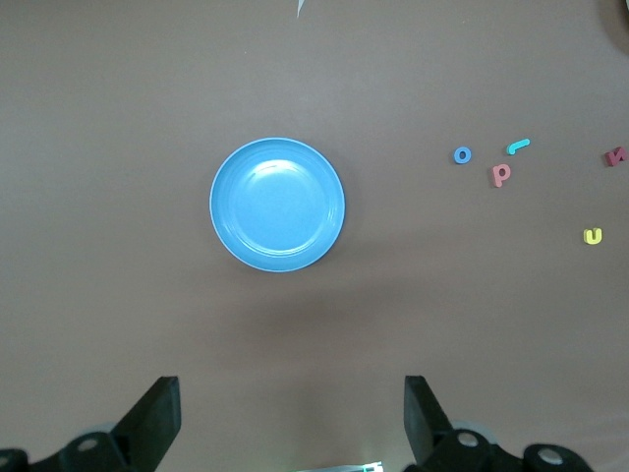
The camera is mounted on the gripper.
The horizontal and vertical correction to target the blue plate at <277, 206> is 0.05 m to the left and 0.08 m up.
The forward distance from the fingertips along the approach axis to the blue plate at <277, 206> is 0.42 m.
